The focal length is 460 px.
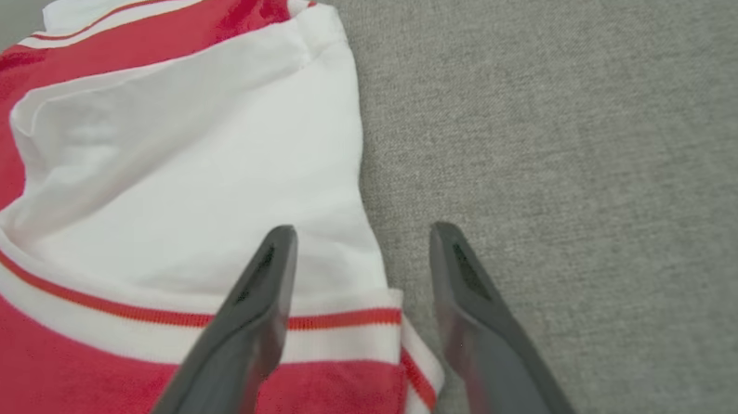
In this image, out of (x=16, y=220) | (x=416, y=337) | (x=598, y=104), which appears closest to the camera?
(x=416, y=337)

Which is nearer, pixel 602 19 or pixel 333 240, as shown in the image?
pixel 333 240

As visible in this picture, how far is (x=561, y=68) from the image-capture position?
0.143 metres

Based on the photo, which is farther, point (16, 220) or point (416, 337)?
point (16, 220)

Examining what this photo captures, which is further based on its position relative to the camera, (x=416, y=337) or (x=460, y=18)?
(x=460, y=18)

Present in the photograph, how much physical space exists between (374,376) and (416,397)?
1.1 centimetres

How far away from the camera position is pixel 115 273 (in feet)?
0.462

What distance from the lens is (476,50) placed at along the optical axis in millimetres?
157

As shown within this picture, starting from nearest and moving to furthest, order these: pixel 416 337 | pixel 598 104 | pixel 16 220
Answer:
1. pixel 416 337
2. pixel 598 104
3. pixel 16 220

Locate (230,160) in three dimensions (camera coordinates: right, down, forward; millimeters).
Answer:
(-49, -16, 158)

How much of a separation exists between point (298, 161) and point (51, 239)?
0.303 ft

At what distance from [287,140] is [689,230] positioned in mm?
116

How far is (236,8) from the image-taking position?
205 mm

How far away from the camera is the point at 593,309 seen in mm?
105

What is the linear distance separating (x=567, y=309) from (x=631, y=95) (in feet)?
0.223

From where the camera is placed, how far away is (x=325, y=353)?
113 mm

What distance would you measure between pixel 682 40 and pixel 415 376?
0.127 meters

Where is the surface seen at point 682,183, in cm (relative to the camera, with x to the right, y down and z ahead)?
(7.8, -0.6, 11.5)

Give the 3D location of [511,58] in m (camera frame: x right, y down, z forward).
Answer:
(0.047, -0.049, 0.151)

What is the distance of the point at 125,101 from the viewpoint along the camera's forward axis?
157mm

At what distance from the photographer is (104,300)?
136 mm

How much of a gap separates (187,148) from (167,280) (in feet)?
0.179

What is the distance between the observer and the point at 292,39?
17.6cm
